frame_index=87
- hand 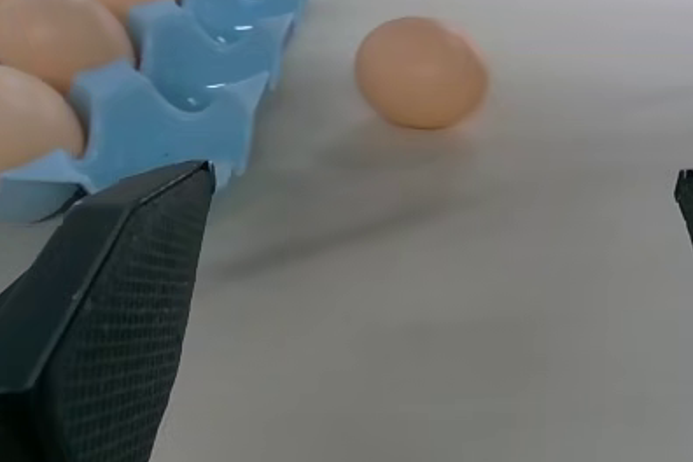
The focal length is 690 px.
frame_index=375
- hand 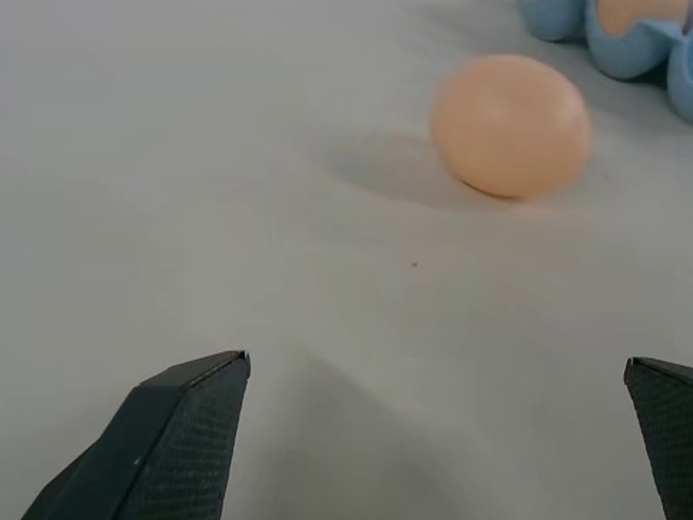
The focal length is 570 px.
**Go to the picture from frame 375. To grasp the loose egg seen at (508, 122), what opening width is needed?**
For the loose egg seen at (508, 122), the width is 2.0 inches.

